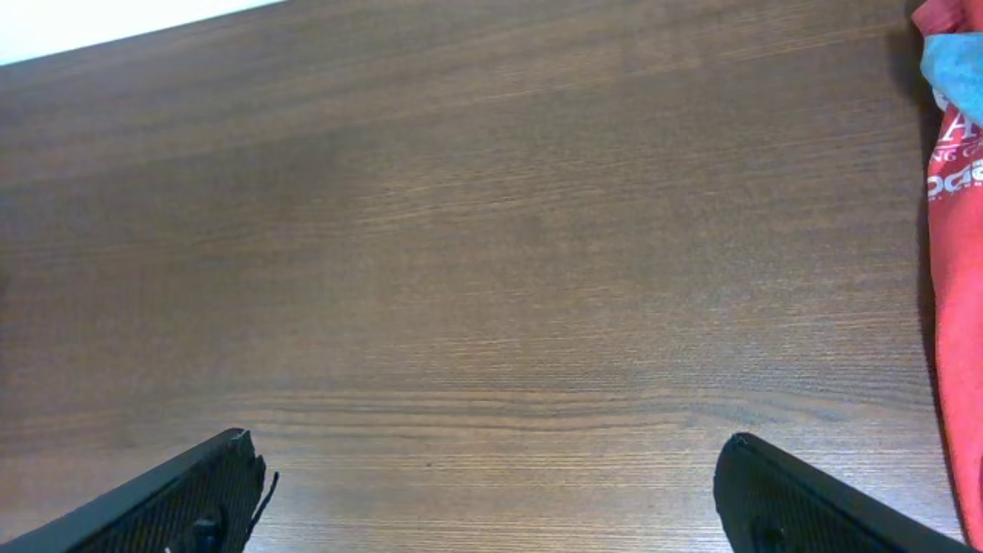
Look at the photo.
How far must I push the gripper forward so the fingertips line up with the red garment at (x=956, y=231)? Roughly 23.8 centimetres
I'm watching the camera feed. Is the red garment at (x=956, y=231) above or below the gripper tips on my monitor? Above
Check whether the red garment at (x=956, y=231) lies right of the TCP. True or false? True
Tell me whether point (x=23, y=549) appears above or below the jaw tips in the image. Below
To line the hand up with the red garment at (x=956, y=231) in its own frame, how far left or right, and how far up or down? Right by 30.7 centimetres / down by 3.8 centimetres
